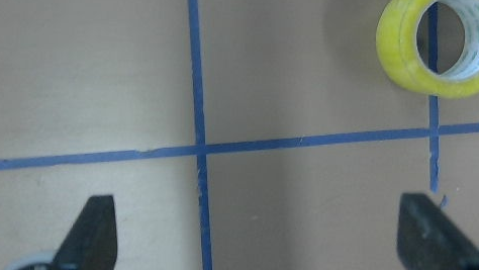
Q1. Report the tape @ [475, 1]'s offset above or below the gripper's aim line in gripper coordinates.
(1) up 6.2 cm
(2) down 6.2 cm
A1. 1

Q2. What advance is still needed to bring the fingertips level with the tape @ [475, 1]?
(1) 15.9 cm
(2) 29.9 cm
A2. 2

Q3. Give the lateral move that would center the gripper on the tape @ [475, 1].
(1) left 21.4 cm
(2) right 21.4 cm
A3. 2

